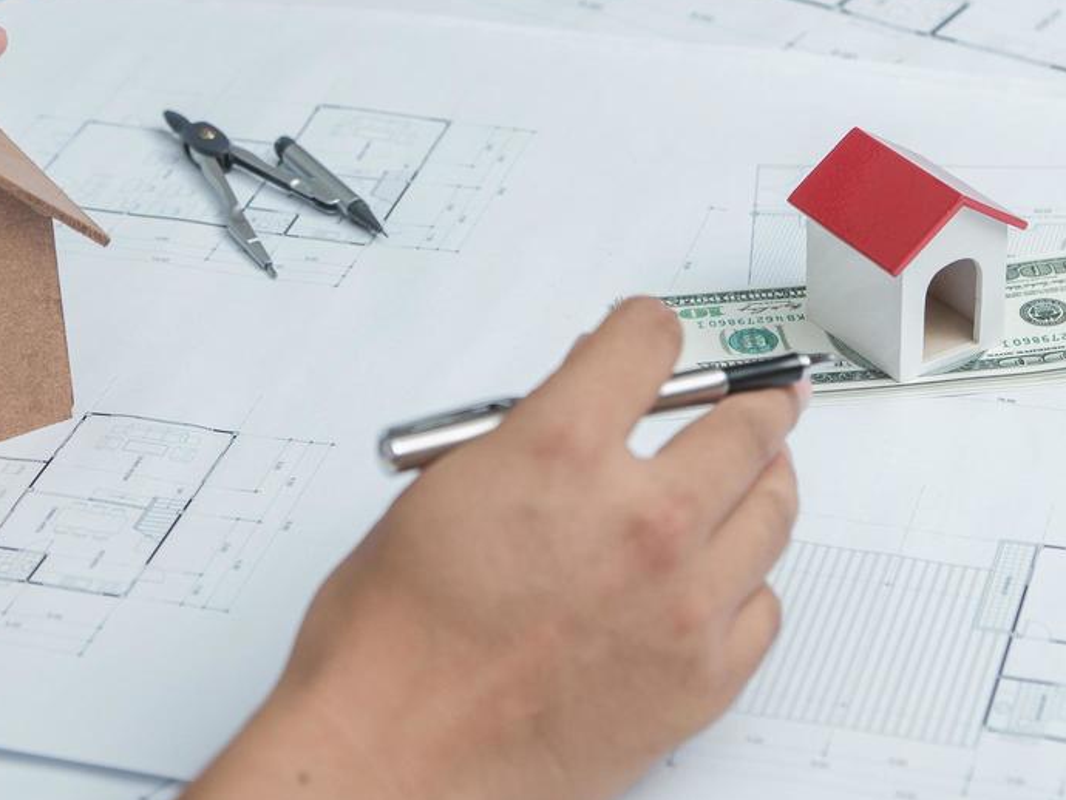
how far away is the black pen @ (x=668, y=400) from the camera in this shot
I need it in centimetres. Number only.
86.2
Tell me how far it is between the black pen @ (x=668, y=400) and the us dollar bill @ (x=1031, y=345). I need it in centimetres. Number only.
16.7
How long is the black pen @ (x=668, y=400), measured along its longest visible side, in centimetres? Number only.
13.3
